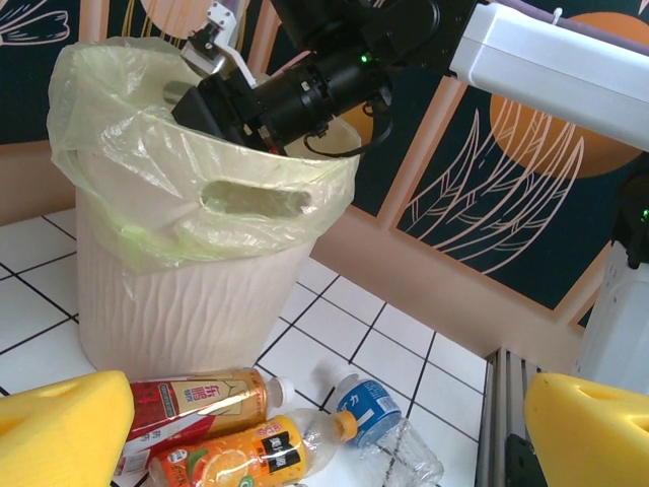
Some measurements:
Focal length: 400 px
**Question:** For my depth test, please say which of pixel (442, 383) and pixel (53, 361) is the farther object.
A) pixel (442, 383) B) pixel (53, 361)
**Answer:** A

**Question:** For my depth test, please say which of pixel (408, 388) and pixel (104, 72) is the farther object.
A) pixel (104, 72) B) pixel (408, 388)
**Answer:** B

**Question:** For my depth test, please say which of pixel (91, 250) and pixel (24, 55) is the farther object.
A) pixel (91, 250) B) pixel (24, 55)
**Answer:** B

**Question:** What distance is pixel (198, 64) from the camera at?
A) 34.5 cm B) 13.1 cm C) 21.2 cm
**Answer:** A

